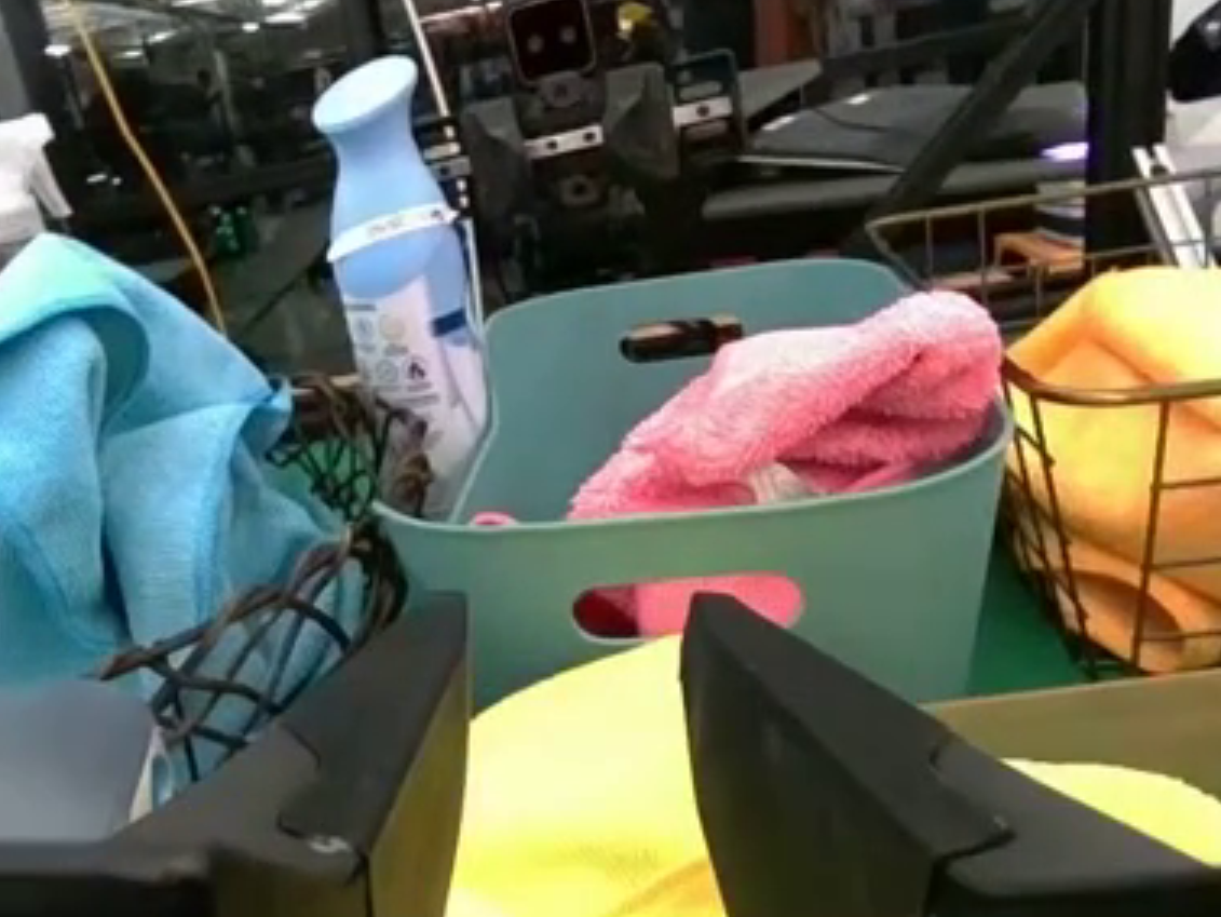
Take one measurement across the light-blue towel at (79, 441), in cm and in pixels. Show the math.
True size ≈ 13.8 cm
Endpoints: (6, 269), (162, 636)
Size in the image = √((162 − 6)² + (636 − 269)²) = 399 px
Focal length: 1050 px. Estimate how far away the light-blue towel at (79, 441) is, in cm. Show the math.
Depth = focal length × true size / size in the image = 1050 × 13.8 / 399 = 36.3 cm
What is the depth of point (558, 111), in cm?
54.4
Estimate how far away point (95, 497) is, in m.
0.343
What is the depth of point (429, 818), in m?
0.079
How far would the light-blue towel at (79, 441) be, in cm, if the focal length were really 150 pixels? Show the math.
Depth = focal length × true size / size in the image = 150 × 13.8 / 399 = 5.2 cm
